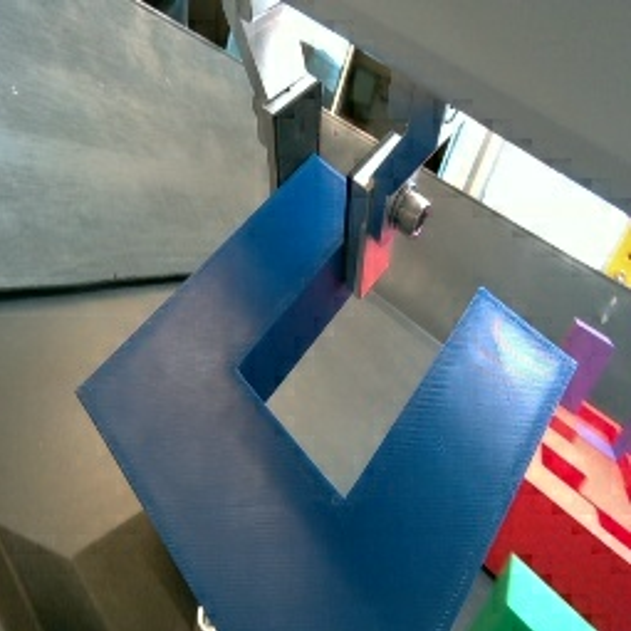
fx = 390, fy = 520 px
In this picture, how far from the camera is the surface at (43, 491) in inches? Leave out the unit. 6.1
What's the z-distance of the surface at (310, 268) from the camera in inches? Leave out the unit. 7.0
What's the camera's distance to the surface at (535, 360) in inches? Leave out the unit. 6.2
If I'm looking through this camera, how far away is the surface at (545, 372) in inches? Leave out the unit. 6.1
